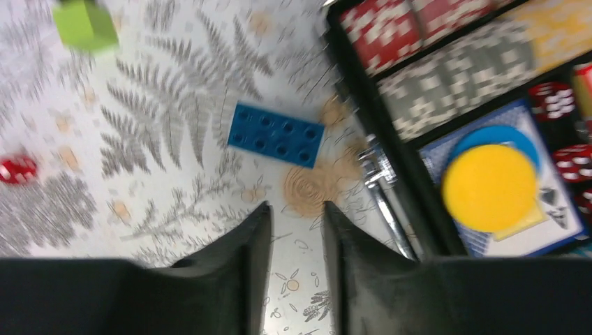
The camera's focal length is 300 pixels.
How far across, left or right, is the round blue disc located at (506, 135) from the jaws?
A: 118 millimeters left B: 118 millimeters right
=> B
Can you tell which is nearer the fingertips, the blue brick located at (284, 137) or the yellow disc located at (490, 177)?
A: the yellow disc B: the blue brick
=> B
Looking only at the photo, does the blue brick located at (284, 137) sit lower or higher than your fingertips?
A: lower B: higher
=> B
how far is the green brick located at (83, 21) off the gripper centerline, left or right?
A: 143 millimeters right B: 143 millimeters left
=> B
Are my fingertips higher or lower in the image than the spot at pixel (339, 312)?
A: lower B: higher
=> B
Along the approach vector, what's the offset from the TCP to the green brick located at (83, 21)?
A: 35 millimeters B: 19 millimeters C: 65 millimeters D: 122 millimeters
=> D
